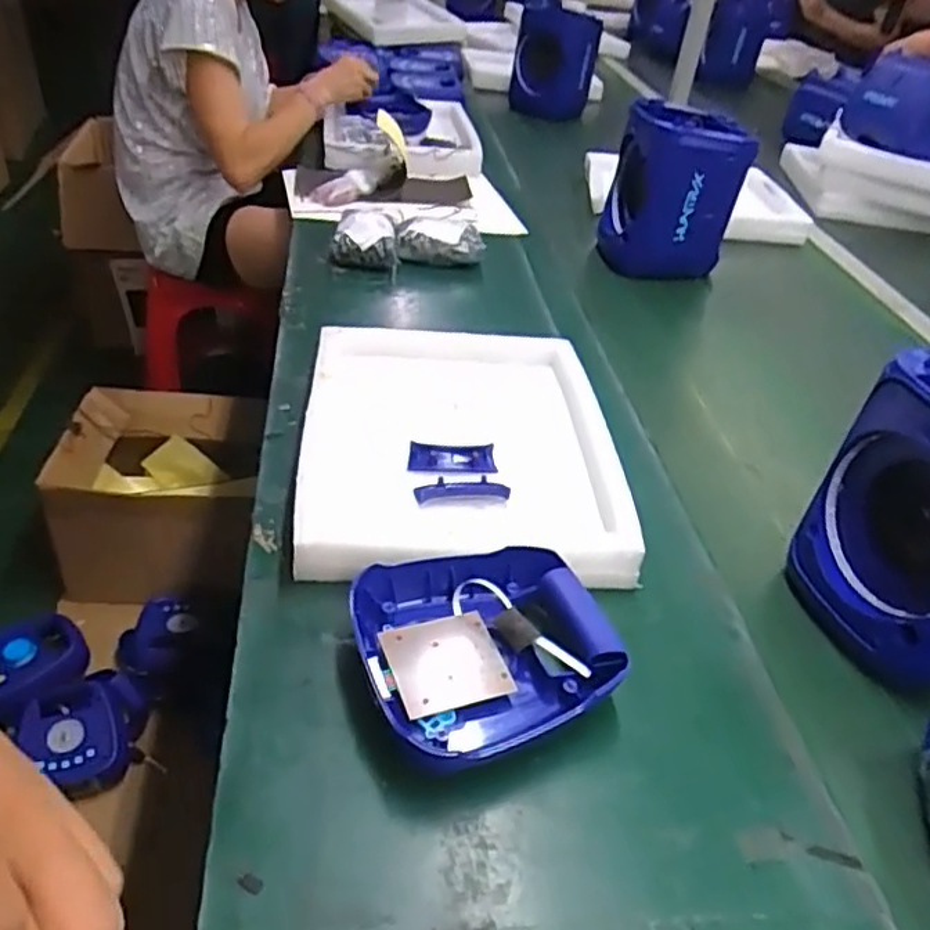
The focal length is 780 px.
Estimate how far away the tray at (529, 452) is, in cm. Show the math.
Opposite edges: (293, 505), (636, 507)
Physical size ≈ 33.5 cm
Size in pixels = √((636 − 293)² + (507 − 505)²) = 343 px
Distance from the camera = focal length × physical size ÷ size in pixels = 780 × 33.5 ÷ 343 = 76.2 cm
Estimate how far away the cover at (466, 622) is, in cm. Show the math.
Opposite edges: (369, 689), (598, 604)
Physical size ≈ 17.6 cm
Size in pixels = √((598 − 369)² + (689 − 604)²) = 244 px
Distance from the camera = focal length × physical size ÷ size in pixels = 780 × 17.6 ÷ 244 = 56.3 cm
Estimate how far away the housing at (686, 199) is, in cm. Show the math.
Opposite edges: (699, 110), (652, 279)
Physical size ≈ 26.5 cm
Size in pixels = √((699 − 652)² + (279 − 110)²) = 175 px
Distance from the camera = focal length × physical size ÷ size in pixels = 780 × 26.5 ÷ 175 = 118.1 cm
